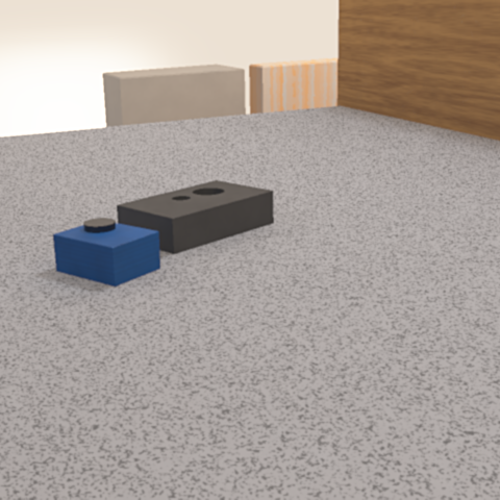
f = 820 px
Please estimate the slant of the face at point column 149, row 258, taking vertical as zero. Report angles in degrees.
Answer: 0 deg
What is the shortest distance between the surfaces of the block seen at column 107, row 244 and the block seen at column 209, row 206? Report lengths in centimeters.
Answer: 3.8 centimeters
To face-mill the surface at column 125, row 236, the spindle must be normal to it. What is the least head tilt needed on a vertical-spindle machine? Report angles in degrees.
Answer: 2 deg
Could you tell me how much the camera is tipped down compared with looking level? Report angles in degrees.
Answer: 17 deg
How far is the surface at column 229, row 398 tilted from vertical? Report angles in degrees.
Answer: 90 deg
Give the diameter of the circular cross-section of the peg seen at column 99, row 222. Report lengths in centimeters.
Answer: 2.8 centimeters
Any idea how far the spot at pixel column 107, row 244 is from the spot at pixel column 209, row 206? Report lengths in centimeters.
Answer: 14.0 centimeters
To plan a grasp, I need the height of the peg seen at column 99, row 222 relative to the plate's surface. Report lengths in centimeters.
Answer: 0.6 centimeters
